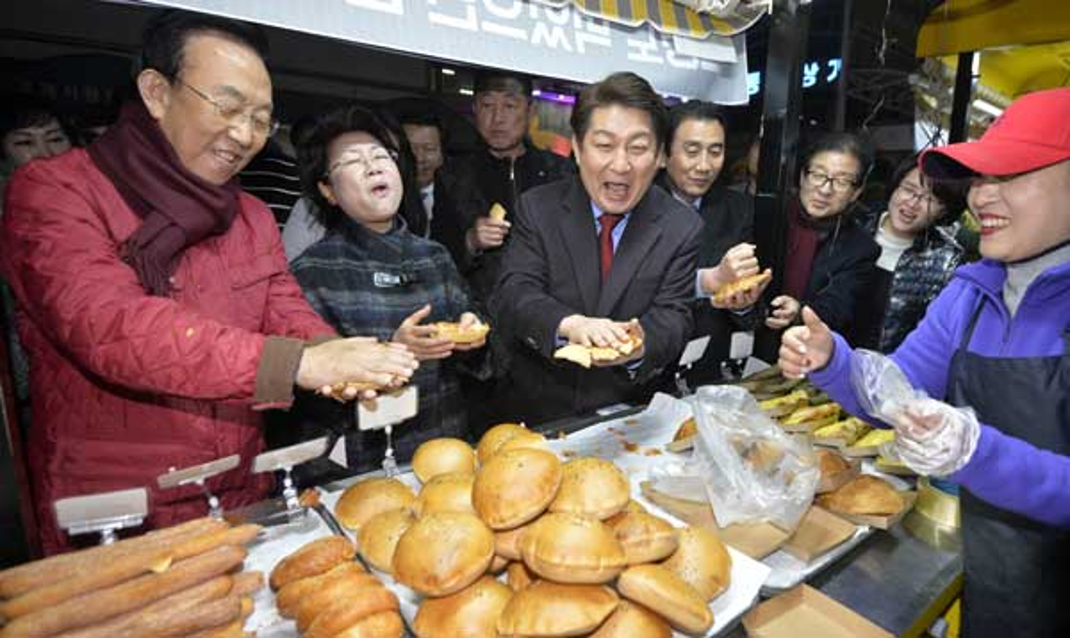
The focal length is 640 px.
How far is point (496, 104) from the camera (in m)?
1.534
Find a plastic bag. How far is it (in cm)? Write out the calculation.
Pixel: (749, 460)
Edges: (699, 389), (796, 524)
Apparent size = √((796 − 699)² + (524 − 389)²) = 166 px
Real size ≈ 24.6 cm
Distance = focal length × real size / apparent size = 640 × 24.6 / 166 = 94.8 cm
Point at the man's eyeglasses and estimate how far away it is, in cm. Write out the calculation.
Pixel: (238, 113)
Edges: (175, 81), (277, 130)
Apparent size = √((277 − 175)² + (130 − 81)²) = 113 px
Real size ≈ 15.6 cm
Distance = focal length × real size / apparent size = 640 × 15.6 / 113 = 88.4 cm
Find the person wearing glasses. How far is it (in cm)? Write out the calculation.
Pixel: (378, 286)
Edges: (343, 111), (411, 457)
Apparent size = √((411 − 343)² + (457 − 111)²) = 353 px
Real size ≈ 66.0 cm
Distance = focal length × real size / apparent size = 640 × 66.0 / 353 = 119.7 cm
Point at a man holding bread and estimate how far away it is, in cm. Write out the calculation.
Pixel: (600, 262)
Edges: (560, 416), (639, 77)
Apparent size = √((639 − 560)² + (416 − 77)²) = 348 px
Real size ≈ 71.9 cm
Distance = focal length × real size / apparent size = 640 × 71.9 / 348 = 132.2 cm
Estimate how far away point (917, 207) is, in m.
1.626
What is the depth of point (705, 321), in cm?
161.8
